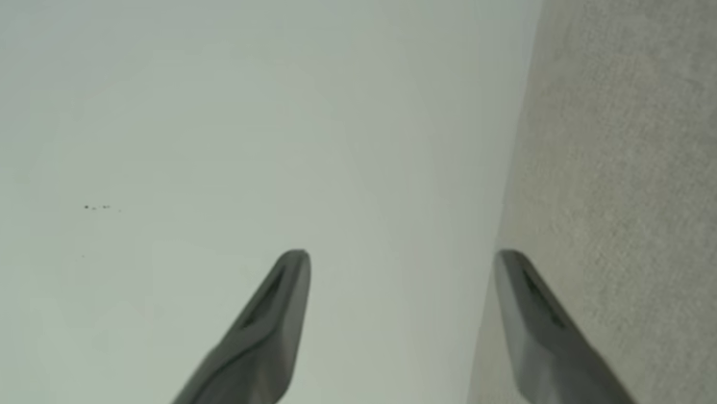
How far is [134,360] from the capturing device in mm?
749

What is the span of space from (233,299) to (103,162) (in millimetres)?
252

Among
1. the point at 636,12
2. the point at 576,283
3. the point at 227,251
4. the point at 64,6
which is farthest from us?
the point at 227,251

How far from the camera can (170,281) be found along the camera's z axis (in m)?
0.686

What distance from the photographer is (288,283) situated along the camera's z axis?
0.098 metres

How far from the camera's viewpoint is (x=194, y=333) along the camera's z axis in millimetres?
730

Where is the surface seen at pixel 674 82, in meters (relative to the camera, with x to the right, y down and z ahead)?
(0.115, -0.044, 0.164)

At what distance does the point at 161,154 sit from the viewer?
606mm

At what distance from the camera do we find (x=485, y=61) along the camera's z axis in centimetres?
55.7

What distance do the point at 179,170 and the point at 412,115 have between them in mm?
303

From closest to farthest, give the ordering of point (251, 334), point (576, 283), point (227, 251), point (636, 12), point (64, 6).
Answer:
point (251, 334)
point (636, 12)
point (576, 283)
point (64, 6)
point (227, 251)

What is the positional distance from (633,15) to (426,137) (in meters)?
0.410

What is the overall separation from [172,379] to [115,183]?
347mm

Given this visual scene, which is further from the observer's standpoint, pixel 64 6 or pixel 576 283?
pixel 64 6

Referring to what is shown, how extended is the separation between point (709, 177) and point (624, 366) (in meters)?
0.087

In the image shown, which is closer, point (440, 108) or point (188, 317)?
point (440, 108)

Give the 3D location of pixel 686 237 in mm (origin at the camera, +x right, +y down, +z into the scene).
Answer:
(115, 12, 153)

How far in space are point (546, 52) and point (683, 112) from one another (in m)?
0.138

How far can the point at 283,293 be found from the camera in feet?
0.312

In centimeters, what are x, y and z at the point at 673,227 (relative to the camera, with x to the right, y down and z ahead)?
(11.4, 0.9, 16.0)

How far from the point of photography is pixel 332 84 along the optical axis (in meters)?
0.571

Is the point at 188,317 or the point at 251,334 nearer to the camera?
the point at 251,334

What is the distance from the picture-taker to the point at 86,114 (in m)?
0.585
